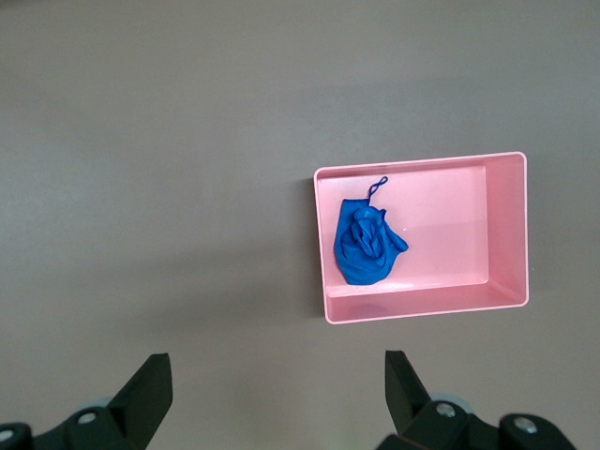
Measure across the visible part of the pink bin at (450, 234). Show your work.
True size ≈ 33.1 cm
Edges: (320, 246), (527, 229)
Size in pixels = √((527 - 320)² + (246 - 229)²) = 208 px
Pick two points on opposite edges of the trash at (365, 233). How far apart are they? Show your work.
True size ≈ 14.5 cm
Edges: (355, 200), (381, 280)
Size in pixels = √((381 - 355)² + (280 - 200)²) = 84 px
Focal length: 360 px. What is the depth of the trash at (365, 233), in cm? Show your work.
Distance = focal length · true size / size in pixels = 360 · 14.5 / 84 = 62.1 cm
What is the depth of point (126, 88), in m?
0.611
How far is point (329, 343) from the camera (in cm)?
67.1
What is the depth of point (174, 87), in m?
0.612
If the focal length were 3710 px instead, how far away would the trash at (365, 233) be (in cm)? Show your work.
Distance = focal length · true size / size in pixels = 3710 · 14.5 / 84 = 640.4 cm
